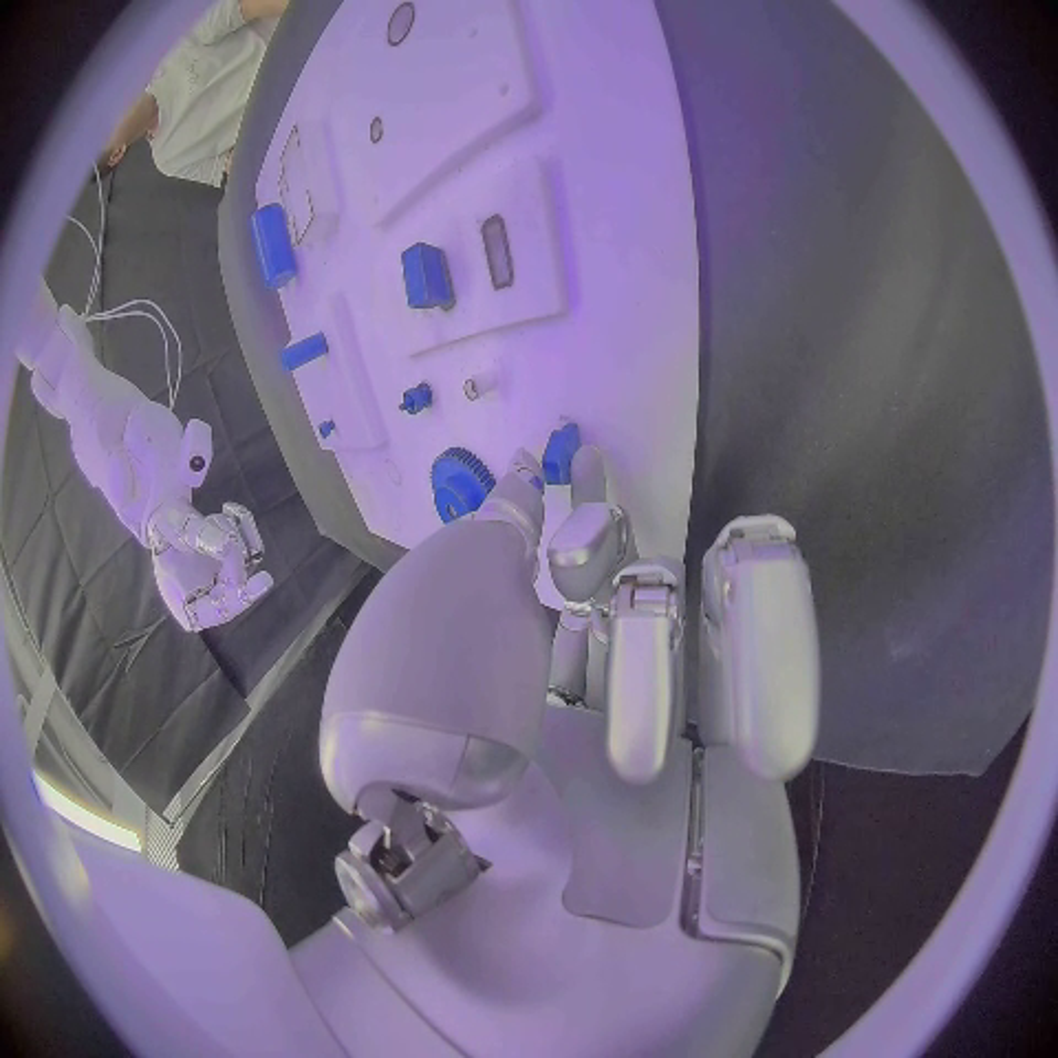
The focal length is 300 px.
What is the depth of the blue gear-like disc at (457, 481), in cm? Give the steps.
Real size: about 4.1 cm
Edges: (436, 503), (479, 460)
Size in the image = sqrt((479 - 436)^2 + (503 - 460)^2) = 61 px
Depth = focal length * real size / size in the image = 300 * 4.1 / 61 = 20.2 cm
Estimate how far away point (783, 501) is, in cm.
10.3
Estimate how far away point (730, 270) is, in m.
0.076
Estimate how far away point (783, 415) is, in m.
0.089
